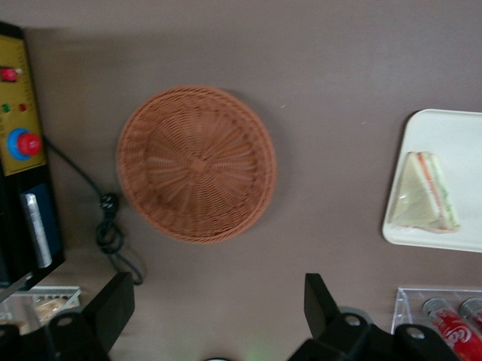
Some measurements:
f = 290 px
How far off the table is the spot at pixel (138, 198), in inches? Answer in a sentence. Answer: Relative to the table, the height of the spot at pixel (138, 198) is 1.8 inches.
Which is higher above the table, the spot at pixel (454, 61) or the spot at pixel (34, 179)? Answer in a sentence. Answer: The one that's higher is the spot at pixel (34, 179).
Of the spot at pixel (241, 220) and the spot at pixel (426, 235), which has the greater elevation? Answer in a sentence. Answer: Of the spot at pixel (241, 220) and the spot at pixel (426, 235), the spot at pixel (241, 220) is higher.
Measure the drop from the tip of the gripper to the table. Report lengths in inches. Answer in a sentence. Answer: The tool tip's height over the table is 16.6 inches.
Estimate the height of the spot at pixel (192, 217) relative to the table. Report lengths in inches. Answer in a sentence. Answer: The spot at pixel (192, 217) is 0.7 inches above the table.
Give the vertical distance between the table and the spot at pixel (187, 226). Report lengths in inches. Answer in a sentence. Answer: Measured up from the table, the spot at pixel (187, 226) is at 1.3 inches.
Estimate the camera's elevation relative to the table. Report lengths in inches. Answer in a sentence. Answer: The camera is 22.1 inches above the table.
